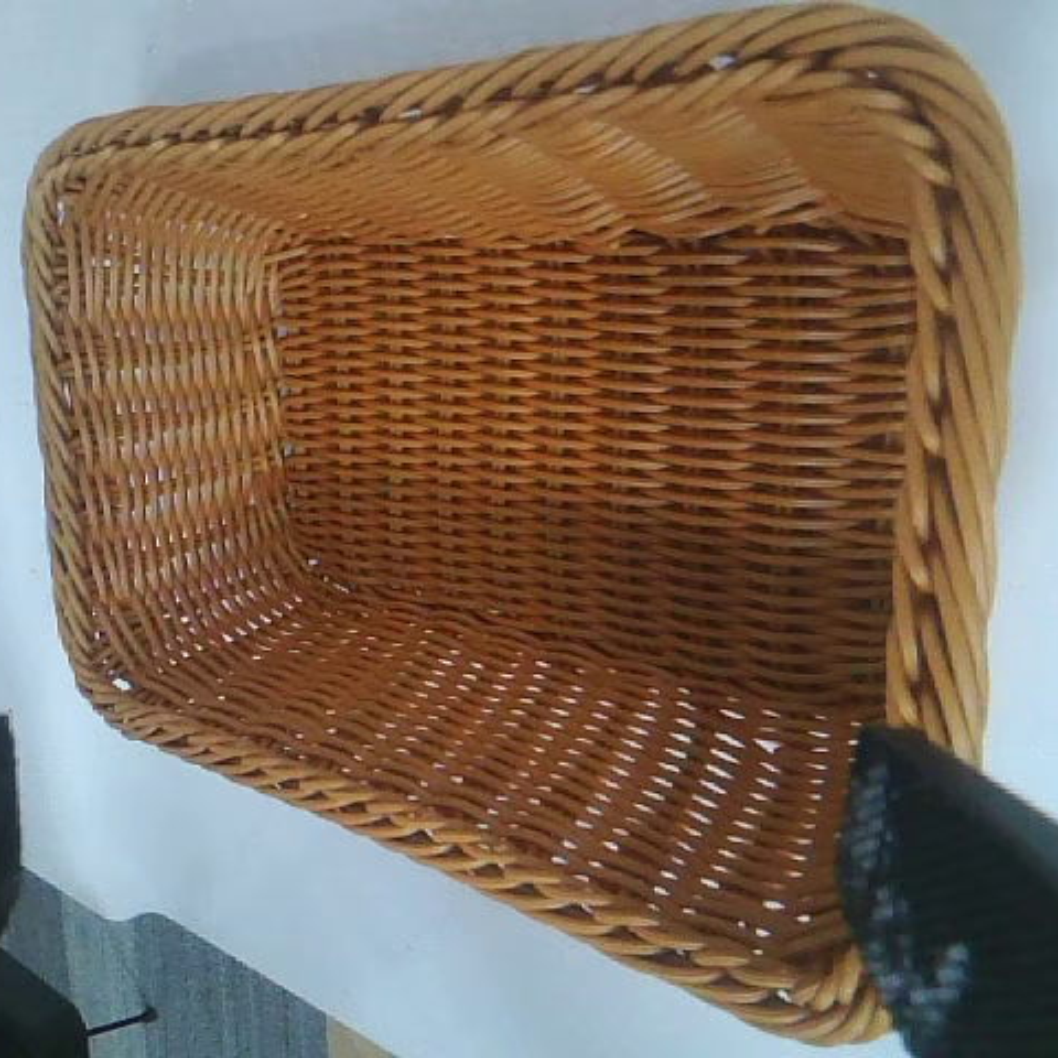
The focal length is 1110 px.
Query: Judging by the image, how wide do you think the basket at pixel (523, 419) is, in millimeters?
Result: 186 mm
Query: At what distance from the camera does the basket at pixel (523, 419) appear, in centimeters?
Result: 33.4 cm
